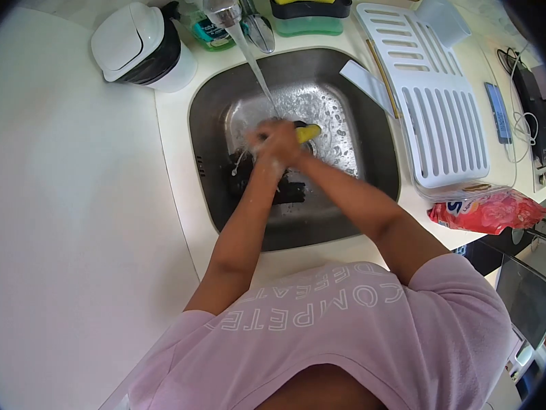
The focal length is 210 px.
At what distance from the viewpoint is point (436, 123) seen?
0.902 ft

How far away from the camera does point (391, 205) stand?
0.294 meters

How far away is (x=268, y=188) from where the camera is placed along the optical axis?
380mm

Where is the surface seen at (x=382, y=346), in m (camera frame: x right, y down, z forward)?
(0.085, 0.104, 0.115)

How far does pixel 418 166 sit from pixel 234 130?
450mm

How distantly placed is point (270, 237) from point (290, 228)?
0.213 ft

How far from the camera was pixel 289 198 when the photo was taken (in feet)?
1.864

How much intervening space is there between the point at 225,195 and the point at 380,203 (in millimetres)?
353

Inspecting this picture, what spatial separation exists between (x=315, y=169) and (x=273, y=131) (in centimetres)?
9.7

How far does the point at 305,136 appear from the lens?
1.500 feet

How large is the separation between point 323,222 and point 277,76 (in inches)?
16.68

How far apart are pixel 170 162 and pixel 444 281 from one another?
0.478 metres

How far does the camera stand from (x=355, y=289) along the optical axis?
181 millimetres

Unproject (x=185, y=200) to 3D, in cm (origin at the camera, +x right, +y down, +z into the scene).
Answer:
(-17.6, -1.1, 39.9)

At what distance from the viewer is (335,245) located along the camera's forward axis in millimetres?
403

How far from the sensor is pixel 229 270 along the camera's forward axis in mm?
309

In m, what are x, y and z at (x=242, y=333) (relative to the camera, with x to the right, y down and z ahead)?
(-0.028, 0.124, 0.175)

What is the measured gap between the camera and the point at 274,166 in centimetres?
38.5
